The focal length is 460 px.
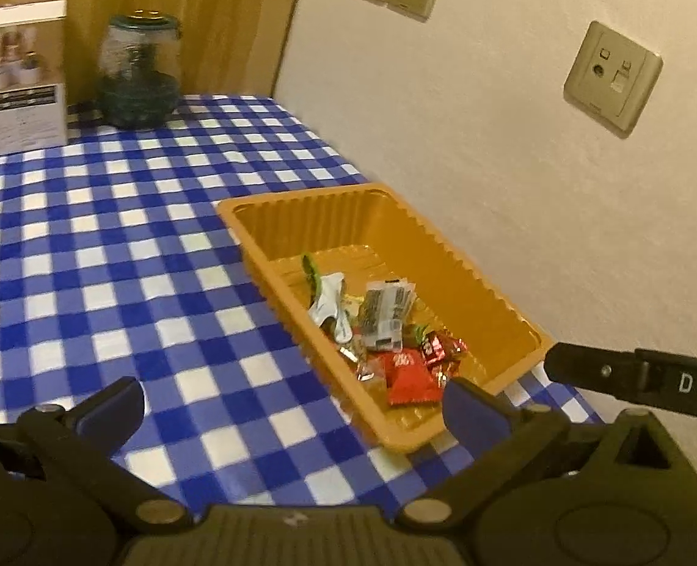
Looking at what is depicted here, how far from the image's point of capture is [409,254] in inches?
19.65

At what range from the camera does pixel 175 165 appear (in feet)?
1.82

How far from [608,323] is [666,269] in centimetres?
8.9

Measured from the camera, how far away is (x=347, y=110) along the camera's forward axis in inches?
26.71

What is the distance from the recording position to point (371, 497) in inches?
12.00

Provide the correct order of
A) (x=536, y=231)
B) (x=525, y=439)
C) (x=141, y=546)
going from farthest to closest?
(x=536, y=231)
(x=525, y=439)
(x=141, y=546)

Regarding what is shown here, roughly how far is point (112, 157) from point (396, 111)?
15.46 inches

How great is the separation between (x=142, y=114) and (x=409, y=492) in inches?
23.08

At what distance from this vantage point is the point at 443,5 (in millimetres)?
494

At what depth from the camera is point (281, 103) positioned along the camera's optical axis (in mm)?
817

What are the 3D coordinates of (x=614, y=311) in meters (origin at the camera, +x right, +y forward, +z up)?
(0.279, 0.415, -0.031)

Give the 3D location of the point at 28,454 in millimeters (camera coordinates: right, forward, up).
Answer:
(-62, 69, -35)

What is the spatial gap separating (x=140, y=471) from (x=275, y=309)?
0.630 ft

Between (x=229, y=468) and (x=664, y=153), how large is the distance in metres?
0.46

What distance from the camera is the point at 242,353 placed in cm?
36.9

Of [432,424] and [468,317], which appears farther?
[468,317]

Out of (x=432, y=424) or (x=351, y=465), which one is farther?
(x=351, y=465)

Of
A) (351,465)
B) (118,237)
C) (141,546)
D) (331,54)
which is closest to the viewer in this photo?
(141,546)

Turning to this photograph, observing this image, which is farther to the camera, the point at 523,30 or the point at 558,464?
the point at 523,30

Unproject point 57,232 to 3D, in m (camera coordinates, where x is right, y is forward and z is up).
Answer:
(-0.299, 0.398, 0.052)

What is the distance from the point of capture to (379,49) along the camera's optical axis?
596mm

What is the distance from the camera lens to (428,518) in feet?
0.20

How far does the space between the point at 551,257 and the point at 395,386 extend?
24.1cm
